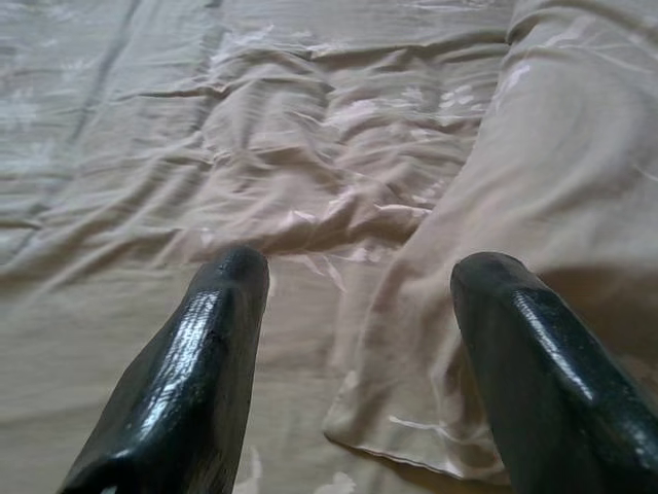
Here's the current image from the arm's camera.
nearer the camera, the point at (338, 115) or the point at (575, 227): The point at (575, 227).
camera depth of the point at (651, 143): 27cm.
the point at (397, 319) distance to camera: 29cm.
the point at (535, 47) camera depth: 39cm.
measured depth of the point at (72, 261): 36cm.
